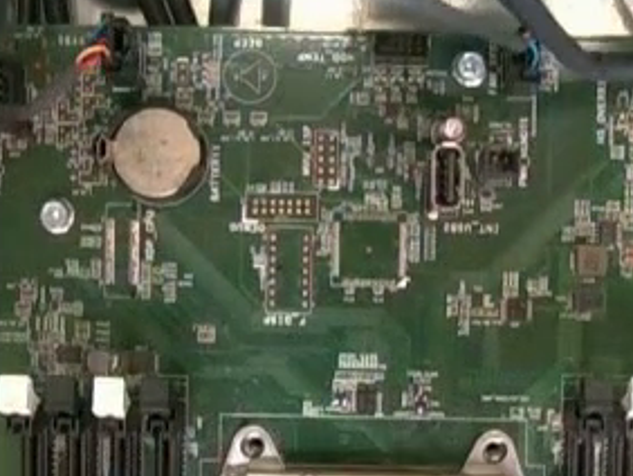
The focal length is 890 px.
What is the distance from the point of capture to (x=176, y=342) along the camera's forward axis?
0.21 meters

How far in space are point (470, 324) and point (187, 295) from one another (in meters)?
0.07

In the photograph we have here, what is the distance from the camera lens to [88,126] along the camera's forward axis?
0.21 meters

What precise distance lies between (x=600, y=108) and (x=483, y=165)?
1.22 inches

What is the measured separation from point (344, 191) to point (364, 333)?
0.108 feet

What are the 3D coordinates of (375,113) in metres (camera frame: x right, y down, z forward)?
(0.014, -0.028, 0.209)

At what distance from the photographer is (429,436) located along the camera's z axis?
0.20 meters

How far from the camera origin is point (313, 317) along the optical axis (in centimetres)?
20.6

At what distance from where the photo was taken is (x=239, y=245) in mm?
208

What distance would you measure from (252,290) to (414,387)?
1.71 inches

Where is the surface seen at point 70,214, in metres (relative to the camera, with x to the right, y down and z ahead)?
(-0.056, -0.005, 0.209)

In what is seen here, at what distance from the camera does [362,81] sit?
21.0 centimetres

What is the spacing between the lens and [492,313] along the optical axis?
0.20 metres

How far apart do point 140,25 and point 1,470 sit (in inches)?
4.24

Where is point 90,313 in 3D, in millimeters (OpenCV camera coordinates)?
(-52, 18, 208)

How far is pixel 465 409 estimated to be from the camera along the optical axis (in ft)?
0.66

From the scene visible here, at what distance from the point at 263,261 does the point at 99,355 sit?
43 mm

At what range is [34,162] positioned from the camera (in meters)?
0.21
